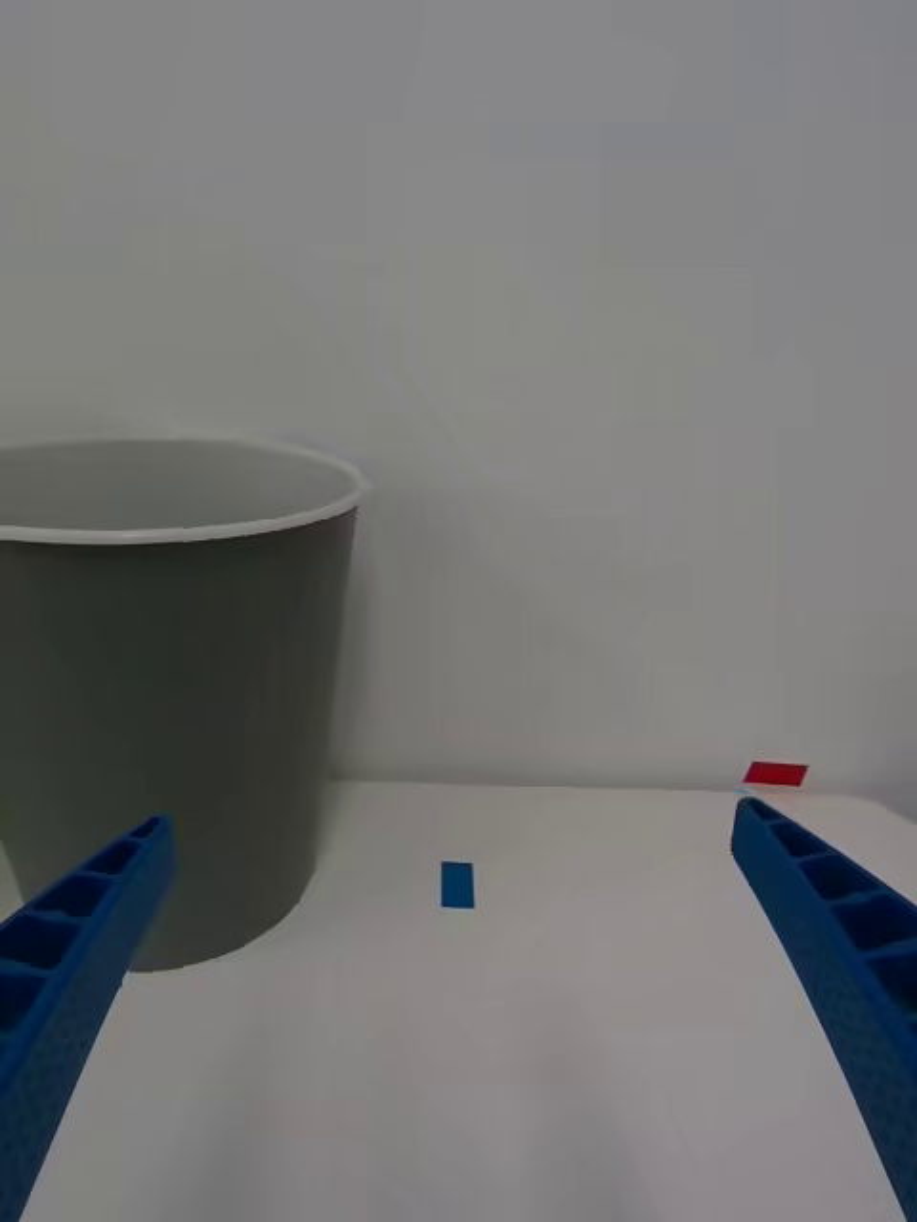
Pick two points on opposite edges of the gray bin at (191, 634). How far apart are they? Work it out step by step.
Physical size ≈ 28.5 cm
Edges: (180, 440), (180, 965)
Size in the image = 965 - 440 = 525 px
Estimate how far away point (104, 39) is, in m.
0.367
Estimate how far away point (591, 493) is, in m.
0.464
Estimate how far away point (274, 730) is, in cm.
33.9
